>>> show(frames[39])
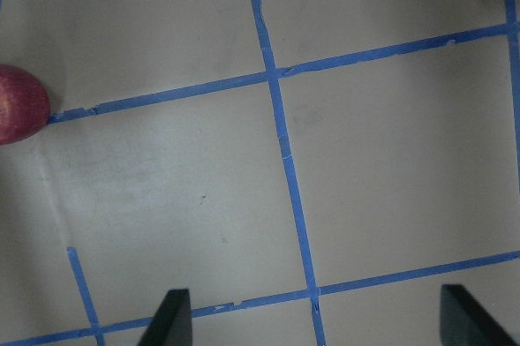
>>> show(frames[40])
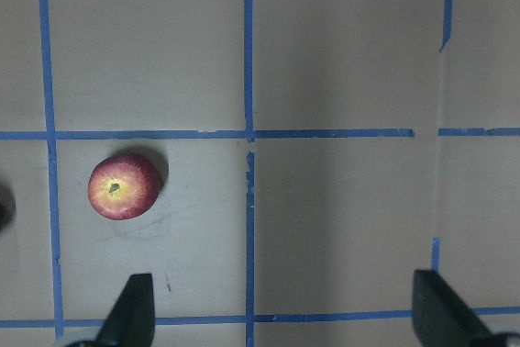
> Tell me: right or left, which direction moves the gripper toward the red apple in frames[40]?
Left
